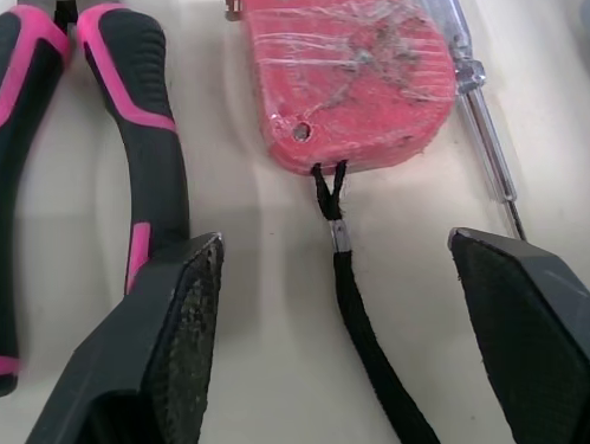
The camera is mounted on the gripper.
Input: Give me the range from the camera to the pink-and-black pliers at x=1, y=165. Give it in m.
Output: 0.107
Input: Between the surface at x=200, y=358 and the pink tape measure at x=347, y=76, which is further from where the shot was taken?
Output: pink tape measure at x=347, y=76
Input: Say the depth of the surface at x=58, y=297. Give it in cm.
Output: 11.2
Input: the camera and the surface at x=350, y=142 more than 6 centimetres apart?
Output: Yes.
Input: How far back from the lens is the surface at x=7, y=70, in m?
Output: 0.111
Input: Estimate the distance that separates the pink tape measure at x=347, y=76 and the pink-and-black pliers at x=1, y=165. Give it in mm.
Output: 87
